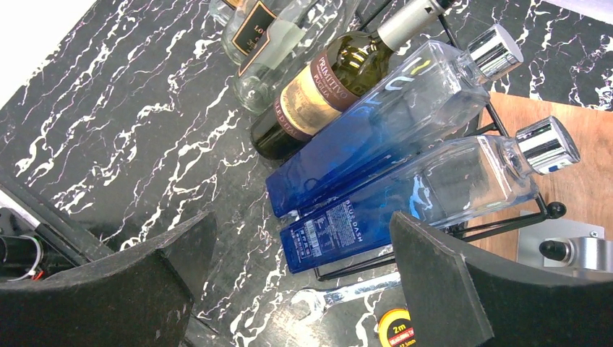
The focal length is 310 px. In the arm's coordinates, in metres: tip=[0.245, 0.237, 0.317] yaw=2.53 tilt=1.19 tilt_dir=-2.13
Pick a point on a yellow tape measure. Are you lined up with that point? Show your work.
Yellow tape measure: pixel (399, 319)
Spot straight below the gripper: (325, 250)
Offset right in the image ≈ 0.086 m
Offset up in the image ≈ -0.079 m
Image right, in the arm's axes = (cos(yaw), sin(yaw)) = (cos(2.53), sin(2.53)) = (-0.819, 0.574)
Image up, in the arm's axes = (-sin(yaw), cos(yaw)) = (-0.574, -0.819)
Move = offset right * image right + offset up * image up = 0.086 * (-0.819, 0.574) + (-0.079) * (-0.574, -0.819) = (-0.025, 0.114) m
Target = tip + move = (0.245, 0.237) + (-0.025, 0.114) = (0.220, 0.351) m
Length of the move = sqrt((-0.025)^2 + 0.114^2) = 0.117 m
Lined up (within 0.02 m)? 0.117 >= 0.02, so no
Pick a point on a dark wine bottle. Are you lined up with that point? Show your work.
Dark wine bottle: pixel (348, 68)
Spot straight below the gripper: (325, 250)
Offset right in the image ≈ 0.032 m
Offset up in the image ≈ 0.180 m
Image right, in the arm's axes = (cos(yaw), sin(yaw)) = (cos(2.53), sin(2.53)) = (-0.819, 0.574)
Image up, in the arm's axes = (-sin(yaw), cos(yaw)) = (-0.574, -0.819)
Move = offset right * image right + offset up * image up = 0.032 * (-0.819, 0.574) + 0.180 * (-0.574, -0.819) = (-0.130, -0.129) m
Target = tip + move = (0.245, 0.237) + (-0.130, -0.129) = (0.115, 0.108) m
Length of the move = sqrt((-0.130)^2 + (-0.129)^2) = 0.183 m
Lined up (within 0.02 m)? 0.183 >= 0.02, so no
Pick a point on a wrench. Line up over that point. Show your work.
Wrench: pixel (320, 299)
Spot straight below the gripper: (325, 250)
Offset right in the image ≈ -0.013 m
Offset up in the image ≈ -0.056 m
Image right, in the arm's axes = (cos(yaw), sin(yaw)) = (cos(2.53), sin(2.53)) = (-0.819, 0.574)
Image up, in the arm's axes = (-sin(yaw), cos(yaw)) = (-0.574, -0.819)
Move = offset right * image right + offset up * image up = -0.013 * (-0.819, 0.574) + (-0.056) * (-0.574, -0.819) = (0.043, 0.038) m
Target = tip + move = (0.245, 0.237) + (0.043, 0.038) = (0.288, 0.275) m
Length of the move = sqrt(0.043^2 + 0.038^2) = 0.057 m
Lined up before the move (within 0.02 m)? 0.057 >= 0.02, so no
